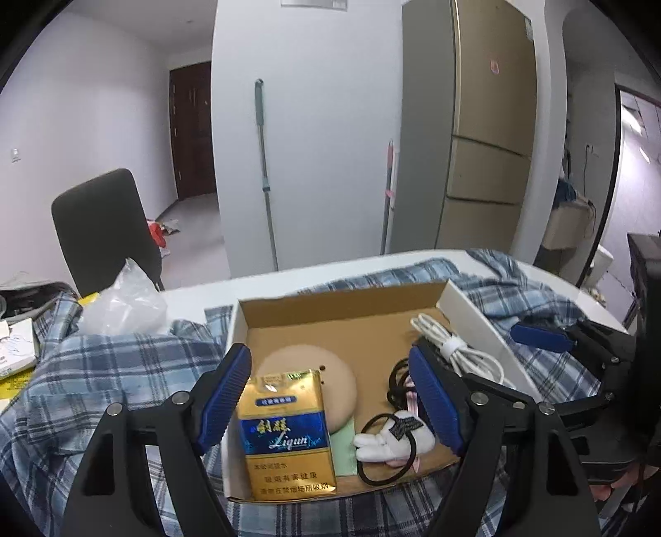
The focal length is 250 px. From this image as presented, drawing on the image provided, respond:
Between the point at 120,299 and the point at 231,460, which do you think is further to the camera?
the point at 120,299

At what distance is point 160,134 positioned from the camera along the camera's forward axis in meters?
2.472

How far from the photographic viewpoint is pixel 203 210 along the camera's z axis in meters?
2.965

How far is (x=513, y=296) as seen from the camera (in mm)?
274

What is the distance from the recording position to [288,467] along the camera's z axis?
0.124m

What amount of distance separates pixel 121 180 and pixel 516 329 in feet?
3.342

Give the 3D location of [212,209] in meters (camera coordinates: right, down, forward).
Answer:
(-1.533, -0.912, 2.979)

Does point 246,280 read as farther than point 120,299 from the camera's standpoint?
Yes

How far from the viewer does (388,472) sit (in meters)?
0.143

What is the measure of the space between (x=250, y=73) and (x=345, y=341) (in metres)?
1.245

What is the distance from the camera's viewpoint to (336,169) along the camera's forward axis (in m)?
1.216

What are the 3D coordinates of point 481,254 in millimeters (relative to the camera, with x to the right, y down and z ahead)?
(291, -47, 424)

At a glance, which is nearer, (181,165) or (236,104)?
(236,104)

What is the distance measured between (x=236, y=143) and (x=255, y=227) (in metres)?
0.454

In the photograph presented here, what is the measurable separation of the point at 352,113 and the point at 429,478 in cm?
134.7

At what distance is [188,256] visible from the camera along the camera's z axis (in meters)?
1.986

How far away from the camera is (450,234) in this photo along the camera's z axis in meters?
0.990
